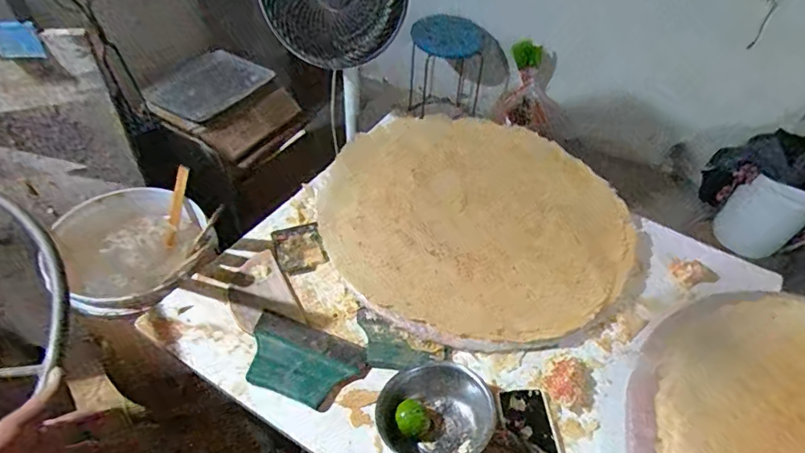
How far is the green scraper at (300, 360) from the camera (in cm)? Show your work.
Edges: (254, 329), (366, 374)
Actual size: about 19.2 cm
Size in pixels = sqrt((366 - 254)^2 + (374 - 329)^2) = 121 px
Focal length: about 490 px
Distance = focal length * actual size / size in pixels = 490 * 19.2 / 121 = 77.8 cm
